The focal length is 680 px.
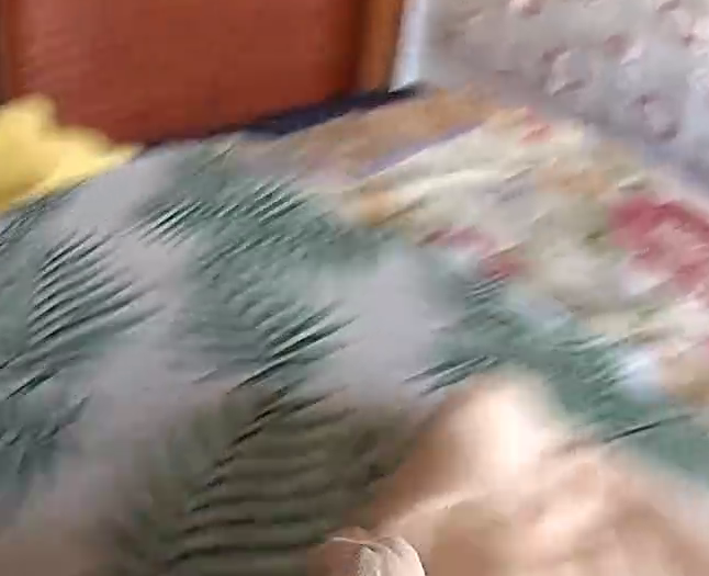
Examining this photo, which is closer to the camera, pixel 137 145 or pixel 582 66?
pixel 137 145

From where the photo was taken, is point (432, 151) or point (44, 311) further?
point (432, 151)

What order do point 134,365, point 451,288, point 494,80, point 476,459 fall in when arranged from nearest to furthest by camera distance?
1. point 476,459
2. point 134,365
3. point 451,288
4. point 494,80

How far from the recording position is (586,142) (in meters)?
1.35

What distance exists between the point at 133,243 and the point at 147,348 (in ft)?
0.34

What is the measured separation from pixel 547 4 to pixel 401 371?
192.0 cm

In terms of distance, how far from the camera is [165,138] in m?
1.07

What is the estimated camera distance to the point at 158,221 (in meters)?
0.42

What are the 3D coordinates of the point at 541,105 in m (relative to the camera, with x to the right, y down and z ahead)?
(0.565, -0.594, 2.047)

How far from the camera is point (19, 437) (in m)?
0.27

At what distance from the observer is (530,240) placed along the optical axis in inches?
39.06

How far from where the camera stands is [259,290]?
362mm

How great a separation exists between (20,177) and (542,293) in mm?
636

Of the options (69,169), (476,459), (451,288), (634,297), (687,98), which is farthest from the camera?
(687,98)

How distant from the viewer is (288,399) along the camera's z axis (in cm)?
29.5

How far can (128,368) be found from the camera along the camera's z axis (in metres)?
0.30

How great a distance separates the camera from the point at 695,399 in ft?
2.43

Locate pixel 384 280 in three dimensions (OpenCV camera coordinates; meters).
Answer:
(0.016, -0.004, 0.380)

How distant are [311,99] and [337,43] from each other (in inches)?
4.90

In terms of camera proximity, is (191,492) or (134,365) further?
(134,365)

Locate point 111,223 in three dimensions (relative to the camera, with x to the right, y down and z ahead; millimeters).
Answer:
(-152, -47, 415)

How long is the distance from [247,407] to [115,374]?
0.07 m

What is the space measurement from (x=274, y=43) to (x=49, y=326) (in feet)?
3.13
